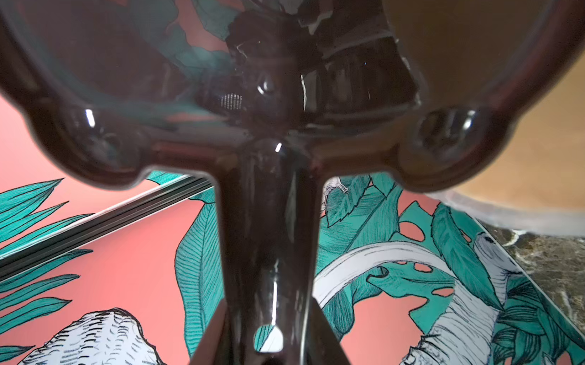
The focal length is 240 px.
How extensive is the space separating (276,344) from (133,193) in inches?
22.01

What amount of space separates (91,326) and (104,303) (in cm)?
3.7

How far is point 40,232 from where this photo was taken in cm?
45.3

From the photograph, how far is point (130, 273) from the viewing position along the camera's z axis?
459mm

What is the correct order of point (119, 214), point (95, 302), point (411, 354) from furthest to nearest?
point (119, 214) → point (95, 302) → point (411, 354)

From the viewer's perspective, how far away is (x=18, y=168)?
355 millimetres

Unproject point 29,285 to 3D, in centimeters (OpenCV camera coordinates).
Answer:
(-54.0, 19.8, 44.6)

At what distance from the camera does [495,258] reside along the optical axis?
1.550 feet

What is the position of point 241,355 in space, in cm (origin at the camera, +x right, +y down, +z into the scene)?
(-1.5, 4.7, 7.0)

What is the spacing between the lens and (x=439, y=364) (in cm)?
39.8

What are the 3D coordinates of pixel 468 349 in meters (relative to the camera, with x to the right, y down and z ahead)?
(0.268, 0.240, 0.408)

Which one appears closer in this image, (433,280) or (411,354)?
(411,354)

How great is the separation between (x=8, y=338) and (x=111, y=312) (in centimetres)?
19.3

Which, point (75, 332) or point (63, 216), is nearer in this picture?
point (75, 332)

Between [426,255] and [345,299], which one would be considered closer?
[345,299]

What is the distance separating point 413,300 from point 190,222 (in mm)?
449

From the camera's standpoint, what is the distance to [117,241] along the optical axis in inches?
19.36

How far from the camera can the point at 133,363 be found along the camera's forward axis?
1.272 feet

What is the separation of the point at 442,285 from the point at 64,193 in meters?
0.714

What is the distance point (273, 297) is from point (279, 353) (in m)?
0.014

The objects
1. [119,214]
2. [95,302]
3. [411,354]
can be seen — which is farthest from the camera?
[119,214]

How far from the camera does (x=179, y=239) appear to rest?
1.617 feet

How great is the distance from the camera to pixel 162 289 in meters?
0.445
